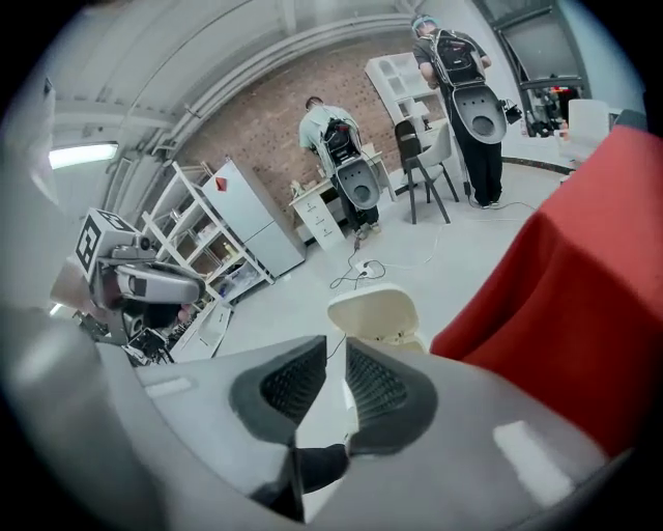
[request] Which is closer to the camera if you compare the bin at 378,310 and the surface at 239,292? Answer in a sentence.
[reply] Looking at the bin at 378,310 and the surface at 239,292, the camera sits closer to the bin at 378,310.
